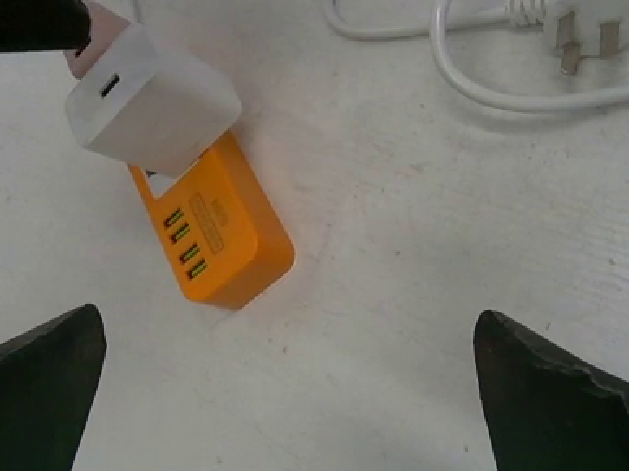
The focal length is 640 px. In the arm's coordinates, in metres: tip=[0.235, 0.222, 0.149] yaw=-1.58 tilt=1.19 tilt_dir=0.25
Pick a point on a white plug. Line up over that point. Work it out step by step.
White plug: at (594, 20)
Where the gripper would land: (468, 358)
Error right in the image ≈ 0.062 m
Error up in the image ≈ 0.123 m
Image right, in the arm's axes = (cos(yaw), sin(yaw)) = (cos(-1.58), sin(-1.58)) = (-0.009, -1.000)
Image up, in the arm's axes = (-sin(yaw), cos(yaw)) = (1.000, -0.009)
Move = error right · image right + error up · image up = 0.062 · (-0.009, -1.000) + 0.123 · (1.000, -0.009) = (0.122, -0.063) m
New position = tip + move = (0.235, 0.222) + (0.122, -0.063) = (0.357, 0.159) m
Length of the move = √(0.122² + (-0.063)²) = 0.137 m
Already lined up (within 0.02 m)? 0.137 ≥ 0.02, so no
